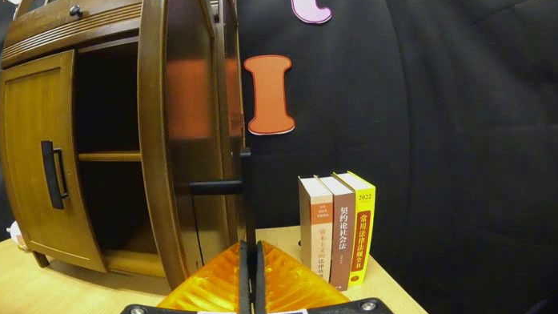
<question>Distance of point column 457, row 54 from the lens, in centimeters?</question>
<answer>about 64 centimeters</answer>
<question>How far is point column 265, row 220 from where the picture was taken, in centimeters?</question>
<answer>about 94 centimeters</answer>
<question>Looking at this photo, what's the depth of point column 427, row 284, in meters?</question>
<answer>about 0.77 meters</answer>
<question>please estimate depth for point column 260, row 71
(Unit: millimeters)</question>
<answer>about 844 millimeters</answer>
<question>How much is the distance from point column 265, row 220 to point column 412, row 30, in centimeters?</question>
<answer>about 103 centimeters</answer>
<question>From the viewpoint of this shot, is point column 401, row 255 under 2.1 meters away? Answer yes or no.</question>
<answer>yes</answer>
